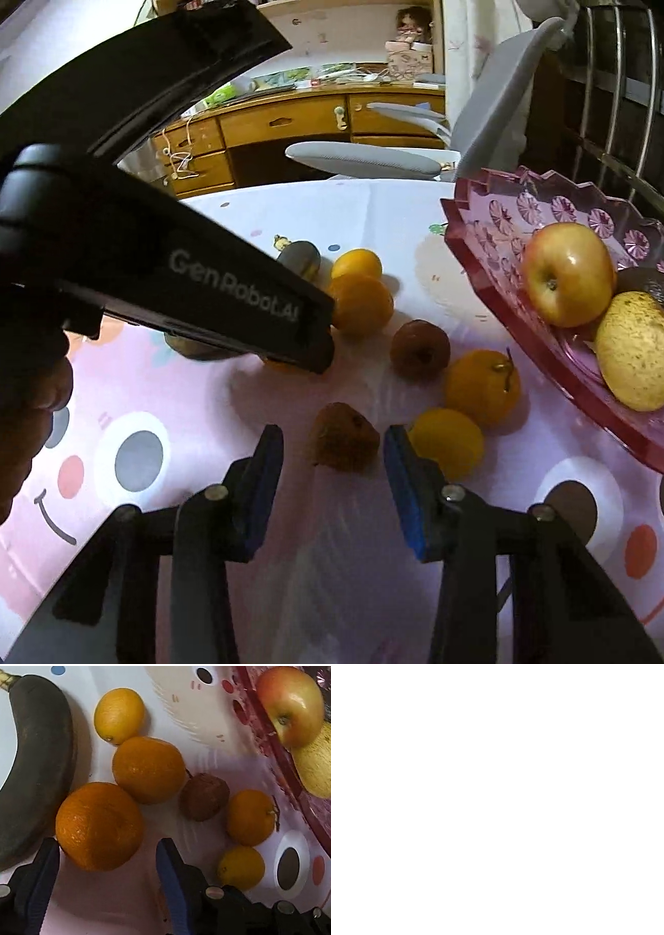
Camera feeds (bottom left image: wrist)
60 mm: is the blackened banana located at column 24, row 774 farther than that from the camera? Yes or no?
yes
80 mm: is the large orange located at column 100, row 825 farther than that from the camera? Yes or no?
yes
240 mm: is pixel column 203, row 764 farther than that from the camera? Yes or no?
no
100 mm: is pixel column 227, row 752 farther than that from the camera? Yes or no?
yes
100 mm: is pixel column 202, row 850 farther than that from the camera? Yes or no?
yes
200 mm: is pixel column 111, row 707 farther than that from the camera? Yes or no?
no
